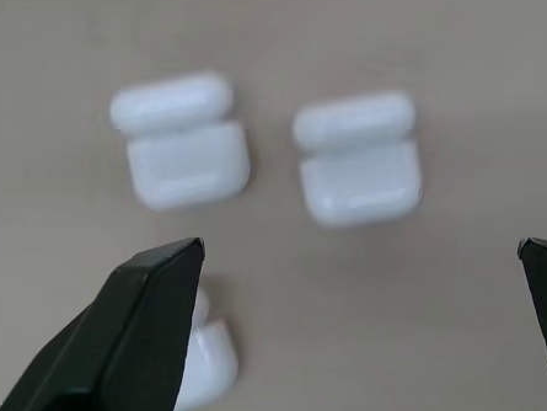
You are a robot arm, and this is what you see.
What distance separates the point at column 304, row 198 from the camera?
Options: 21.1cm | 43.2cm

21.1cm

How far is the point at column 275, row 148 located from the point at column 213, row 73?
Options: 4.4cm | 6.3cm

4.4cm

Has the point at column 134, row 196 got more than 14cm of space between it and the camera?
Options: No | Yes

Yes

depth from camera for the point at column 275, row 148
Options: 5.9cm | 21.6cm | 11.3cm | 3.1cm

21.6cm

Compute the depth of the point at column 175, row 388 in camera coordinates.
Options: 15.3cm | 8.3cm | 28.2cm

8.3cm

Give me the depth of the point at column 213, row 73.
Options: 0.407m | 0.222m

0.222m

